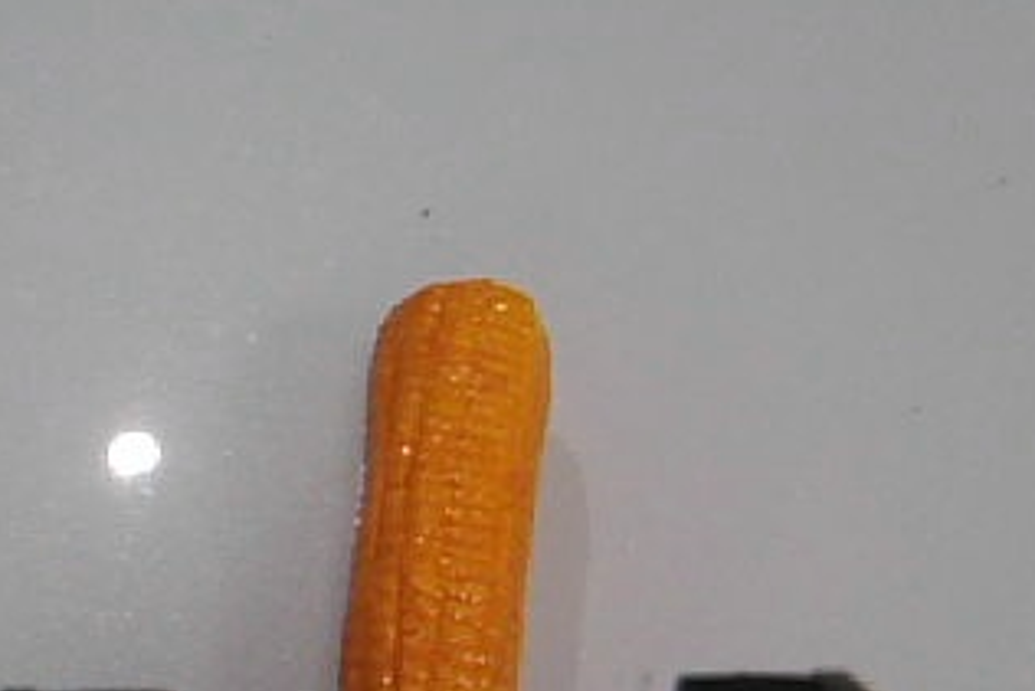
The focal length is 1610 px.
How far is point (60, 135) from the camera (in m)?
0.475
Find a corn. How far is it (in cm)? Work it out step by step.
Location: (456, 394)
Endpoints: (359, 556), (525, 573)
Apparent size = √((525 − 359)² + (573 − 556)²) = 167 px
Real size ≈ 3.7 cm
Distance = focal length × real size ÷ apparent size = 1610 × 3.7 ÷ 167 = 35.7 cm
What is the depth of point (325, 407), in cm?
42.0
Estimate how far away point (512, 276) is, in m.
0.443
